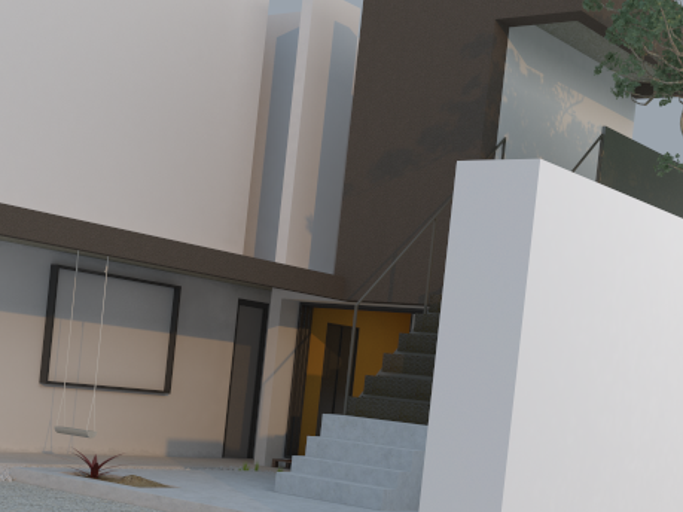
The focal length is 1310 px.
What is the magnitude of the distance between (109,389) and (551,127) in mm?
5868

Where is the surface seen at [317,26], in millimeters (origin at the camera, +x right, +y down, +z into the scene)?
(-299, -2751, 16362)

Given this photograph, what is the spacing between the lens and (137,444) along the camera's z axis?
15127 mm

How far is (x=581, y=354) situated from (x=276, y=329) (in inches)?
352

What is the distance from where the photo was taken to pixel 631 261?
25.2ft

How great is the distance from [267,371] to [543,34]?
16.4 ft

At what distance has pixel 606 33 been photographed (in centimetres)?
1338

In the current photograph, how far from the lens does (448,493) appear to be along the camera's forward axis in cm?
678

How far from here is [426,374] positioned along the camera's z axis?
492 inches

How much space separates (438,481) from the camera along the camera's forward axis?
269 inches

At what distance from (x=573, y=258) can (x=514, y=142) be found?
781cm

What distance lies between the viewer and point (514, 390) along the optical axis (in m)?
6.65

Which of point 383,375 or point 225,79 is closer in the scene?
point 383,375

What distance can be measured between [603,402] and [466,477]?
1165 mm

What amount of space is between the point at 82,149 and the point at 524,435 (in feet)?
28.8

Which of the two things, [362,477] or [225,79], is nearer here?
[362,477]

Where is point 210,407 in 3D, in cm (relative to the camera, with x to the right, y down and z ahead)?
(-162, 186, 1614)

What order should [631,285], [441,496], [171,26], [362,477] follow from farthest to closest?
[171,26] → [362,477] → [631,285] → [441,496]

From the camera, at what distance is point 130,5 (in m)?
14.9

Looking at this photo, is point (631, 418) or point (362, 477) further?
point (362, 477)

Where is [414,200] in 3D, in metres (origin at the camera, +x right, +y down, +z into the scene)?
(0.79, -0.60, 14.62)

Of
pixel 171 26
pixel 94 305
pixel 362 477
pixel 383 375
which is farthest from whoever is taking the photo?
pixel 171 26

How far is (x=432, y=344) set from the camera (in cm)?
1280
